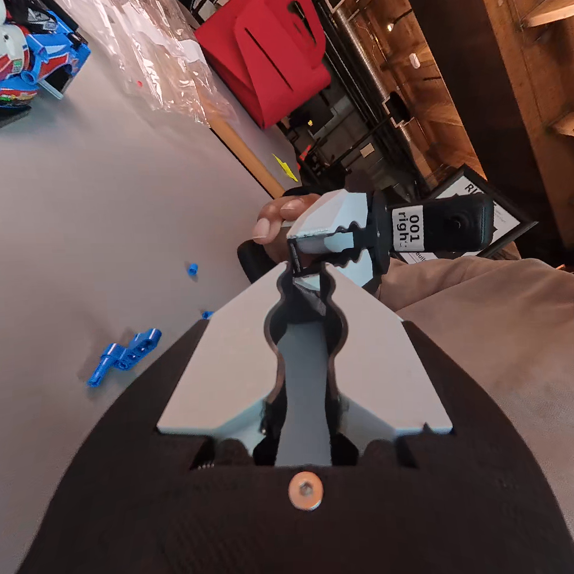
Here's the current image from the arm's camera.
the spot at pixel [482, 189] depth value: 74 centimetres
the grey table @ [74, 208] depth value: 21 centimetres
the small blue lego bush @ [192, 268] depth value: 26 centimetres
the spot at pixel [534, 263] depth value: 33 centimetres
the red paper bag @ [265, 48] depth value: 82 centimetres
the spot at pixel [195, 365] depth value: 8 centimetres
